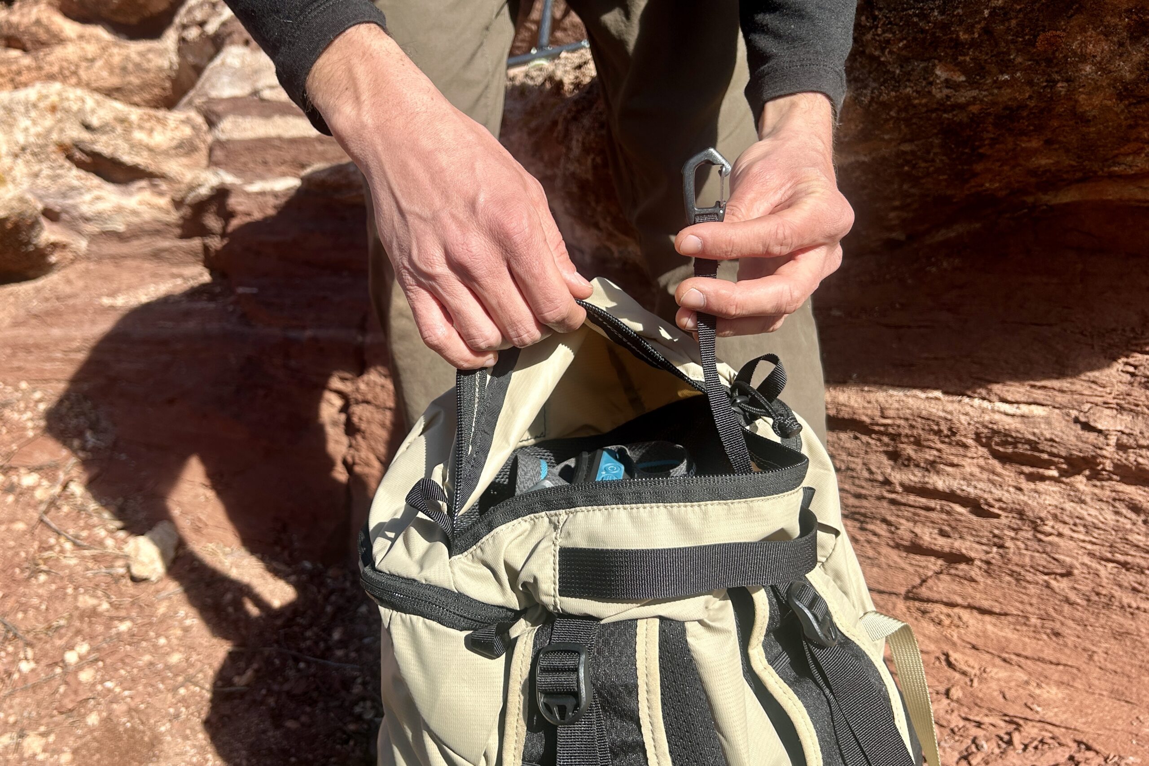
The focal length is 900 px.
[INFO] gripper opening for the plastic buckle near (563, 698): 25 mm
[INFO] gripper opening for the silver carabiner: 22 mm
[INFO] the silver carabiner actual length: 38 mm
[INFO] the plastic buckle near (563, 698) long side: 37 mm
